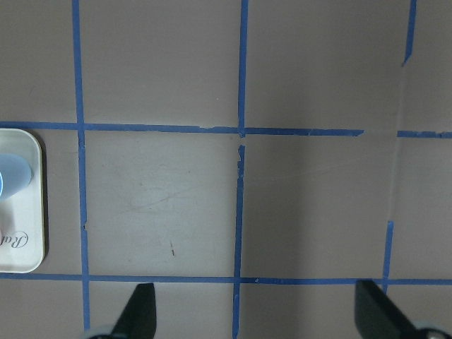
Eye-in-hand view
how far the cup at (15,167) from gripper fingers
Around 0.425m.
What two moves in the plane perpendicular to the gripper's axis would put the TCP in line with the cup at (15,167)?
0.308m left, 0.029m up.
